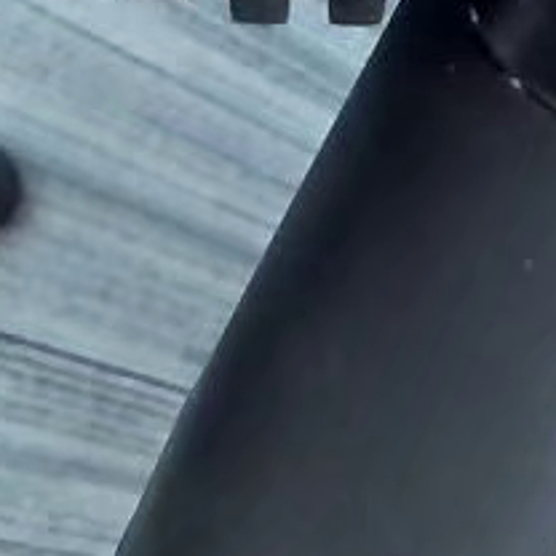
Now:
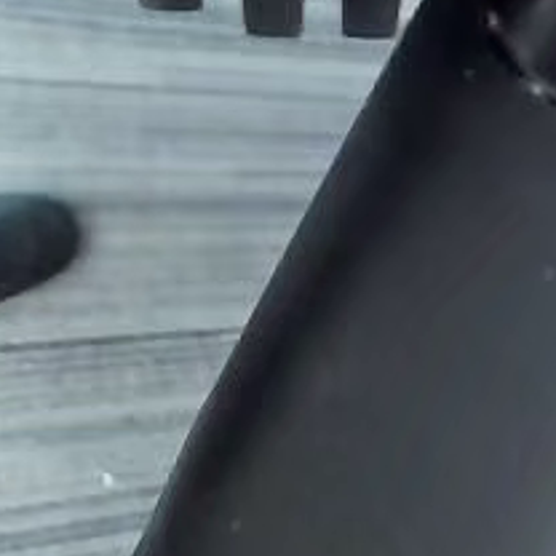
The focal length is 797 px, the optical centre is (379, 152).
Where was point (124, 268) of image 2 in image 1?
[46, 255]
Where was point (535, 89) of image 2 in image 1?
moved
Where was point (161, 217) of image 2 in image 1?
[114, 217]
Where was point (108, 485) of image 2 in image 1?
out of view
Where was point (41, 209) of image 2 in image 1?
out of view
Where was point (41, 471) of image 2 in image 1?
out of view
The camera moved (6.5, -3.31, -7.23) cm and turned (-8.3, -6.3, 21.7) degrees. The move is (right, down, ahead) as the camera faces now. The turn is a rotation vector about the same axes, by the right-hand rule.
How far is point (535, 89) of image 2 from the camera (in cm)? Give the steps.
Same point in image 1: it moved, so can't triangulate
Depth by eye ≈ 4.6 cm
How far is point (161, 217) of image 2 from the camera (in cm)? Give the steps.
Same point in image 1: (114, 217)
Lens distortion: small
Without the rotation = (114, 217) rotated by (8.3, 6.3, -21.7) degrees = (228, 178)
Parallax in x = 228 - 161 = 67 px
Pixels from centre = 228 - 379 = -151 px
Depth = (focal length × move right - pixels from centre × move ahead) / parallax = (797 × 6.5 - (-151) × (-7.23)) / 67 = (5180.5 - 1091.73) / 67 = 4088.77 / 67 = 61.0 cm
